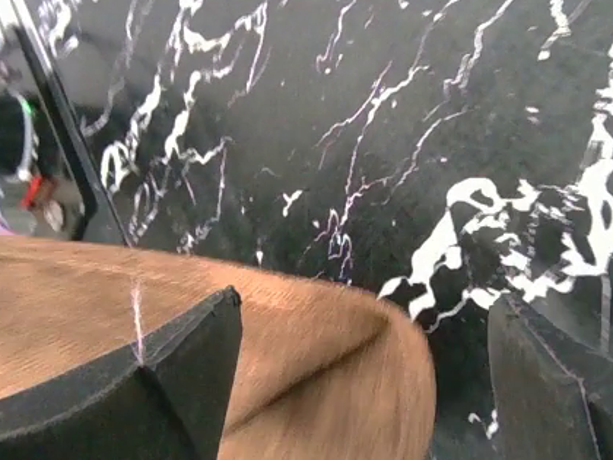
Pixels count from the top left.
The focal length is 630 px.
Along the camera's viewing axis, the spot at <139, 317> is 19 centimeters out.
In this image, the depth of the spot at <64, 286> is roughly 19 centimeters.
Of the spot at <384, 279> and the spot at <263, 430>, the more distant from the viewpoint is the spot at <384, 279>.
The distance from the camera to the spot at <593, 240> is 19 centimeters.
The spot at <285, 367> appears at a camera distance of 19 centimeters.
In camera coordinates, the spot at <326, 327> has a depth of 20 centimeters.
